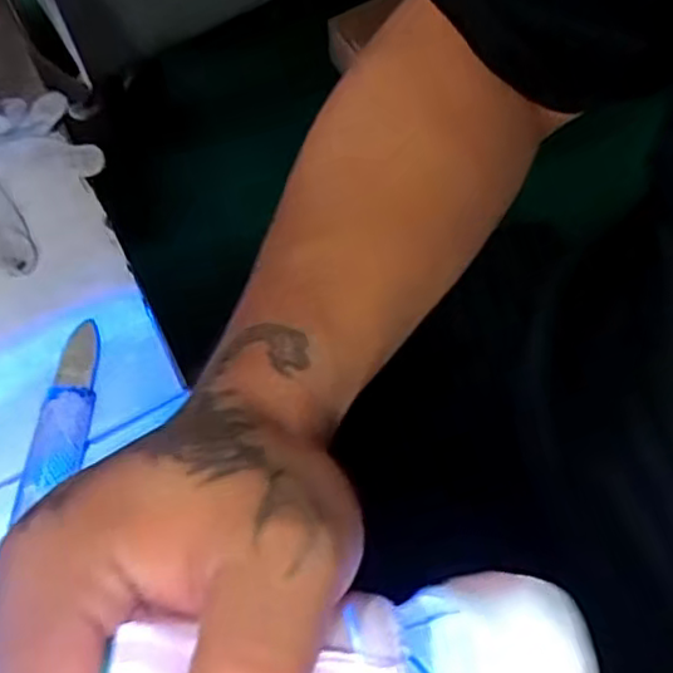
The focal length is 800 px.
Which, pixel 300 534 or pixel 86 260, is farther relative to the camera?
pixel 86 260

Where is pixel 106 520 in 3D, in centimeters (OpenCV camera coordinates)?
(-5.5, 4.4, 18.6)

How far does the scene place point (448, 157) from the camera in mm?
323

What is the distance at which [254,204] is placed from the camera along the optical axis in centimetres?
162.4

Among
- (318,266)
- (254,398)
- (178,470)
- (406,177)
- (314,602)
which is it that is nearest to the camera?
(314,602)

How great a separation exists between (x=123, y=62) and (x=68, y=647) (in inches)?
49.57

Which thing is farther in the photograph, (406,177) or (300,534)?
(406,177)

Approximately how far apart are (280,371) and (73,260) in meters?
0.27

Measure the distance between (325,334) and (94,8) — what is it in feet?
3.60

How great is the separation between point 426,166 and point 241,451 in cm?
16.1

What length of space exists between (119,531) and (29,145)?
1.229ft

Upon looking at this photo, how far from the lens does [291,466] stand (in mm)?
207

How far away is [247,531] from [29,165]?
37.6cm

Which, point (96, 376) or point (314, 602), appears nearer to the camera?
point (314, 602)

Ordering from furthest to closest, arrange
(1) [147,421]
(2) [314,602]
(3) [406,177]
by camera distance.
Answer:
(1) [147,421] > (3) [406,177] > (2) [314,602]

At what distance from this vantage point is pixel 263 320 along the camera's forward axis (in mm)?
255

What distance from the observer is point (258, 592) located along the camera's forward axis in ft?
0.56

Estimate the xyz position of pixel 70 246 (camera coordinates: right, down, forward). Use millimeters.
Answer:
(-158, -53, 466)

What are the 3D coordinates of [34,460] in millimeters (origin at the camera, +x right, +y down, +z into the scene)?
(-158, 65, 410)

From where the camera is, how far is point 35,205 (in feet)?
1.55

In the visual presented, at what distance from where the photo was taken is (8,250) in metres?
0.47

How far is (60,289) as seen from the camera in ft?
1.50

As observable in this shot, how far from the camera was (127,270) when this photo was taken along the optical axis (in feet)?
1.53
